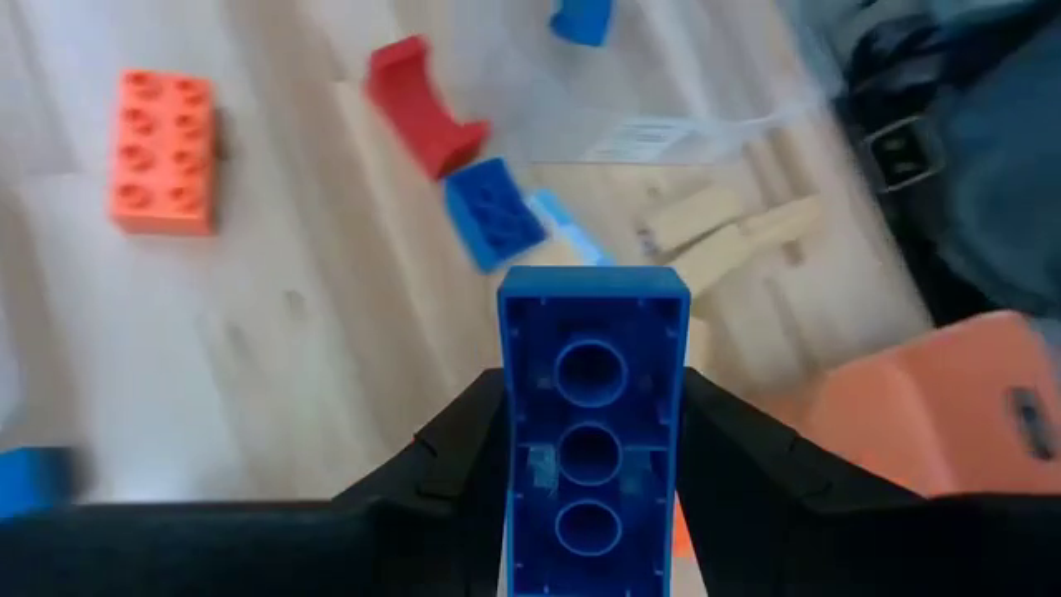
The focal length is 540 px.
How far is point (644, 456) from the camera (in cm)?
9.7
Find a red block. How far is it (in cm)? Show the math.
Pixel: (443, 141)
Opposite edges: (381, 49), (468, 162)
Size in pixels = sqrt((468 - 381)^2 + (162 - 49)^2) = 143 px
Physical size ≈ 6.6 cm
Distance = focal length * physical size / size in pixels = 540 * 6.6 / 143 = 24.9 cm
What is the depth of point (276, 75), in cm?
25.8
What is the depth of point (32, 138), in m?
0.212
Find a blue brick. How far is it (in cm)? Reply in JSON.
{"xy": [35, 466], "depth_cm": 16.7}
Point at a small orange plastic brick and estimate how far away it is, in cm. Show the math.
Pixel: (163, 131)
Opposite edges: (161, 232), (163, 73)
Size in pixels = sqrt((163 - 161)^2 + (232 - 73)^2) = 159 px
Physical size ≈ 6.6 cm
Distance = focal length * physical size / size in pixels = 540 * 6.6 / 159 = 22.4 cm
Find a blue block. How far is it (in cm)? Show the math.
Pixel: (499, 226)
Opposite edges: (464, 169), (515, 254)
Size in pixels = sqrt((515 - 464)^2 + (254 - 169)^2) = 99 px
Physical size ≈ 4.8 cm
Distance = focal length * physical size / size in pixels = 540 * 4.8 / 99 = 26.2 cm
